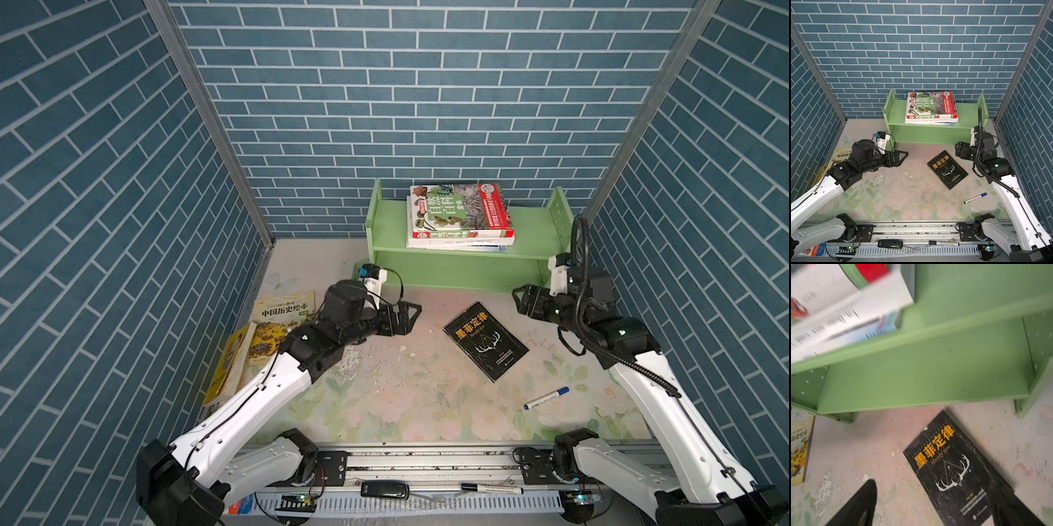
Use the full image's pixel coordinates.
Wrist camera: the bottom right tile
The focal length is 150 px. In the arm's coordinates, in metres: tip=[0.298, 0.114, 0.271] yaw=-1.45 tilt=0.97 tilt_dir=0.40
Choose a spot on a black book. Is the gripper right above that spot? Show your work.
Black book: at (953, 468)
Going straight down, the gripper lands at: (974, 479)
Offset right in the image ≈ -0.044 m
Offset up in the image ≈ 0.020 m
Image right, in the arm's axes = (cos(yaw), sin(yaw)) = (cos(-1.45), sin(-1.45)) = (0.121, -0.993)
Image up, in the arm's axes = (-sin(yaw), cos(yaw)) = (0.993, 0.121)
Move = offset right * image right + offset up * image up = -0.044 * (0.121, -0.993) + 0.020 * (0.993, 0.121) = (0.015, 0.046) m
Target = tip + move = (0.298, 0.114) + (0.015, 0.046) = (0.313, 0.160) m
Length of the move = sqrt(0.015^2 + 0.046^2) = 0.048 m
Lined up (within 0.02 m)? 0.048 >= 0.02, so no
